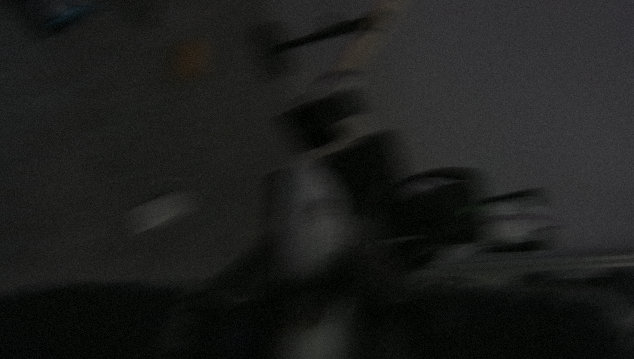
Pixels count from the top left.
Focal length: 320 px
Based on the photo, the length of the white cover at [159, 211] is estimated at 63mm.
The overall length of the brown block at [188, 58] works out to 59mm.
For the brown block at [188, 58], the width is 35mm.
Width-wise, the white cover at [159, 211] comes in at 28mm.
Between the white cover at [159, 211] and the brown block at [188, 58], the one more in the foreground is the white cover.
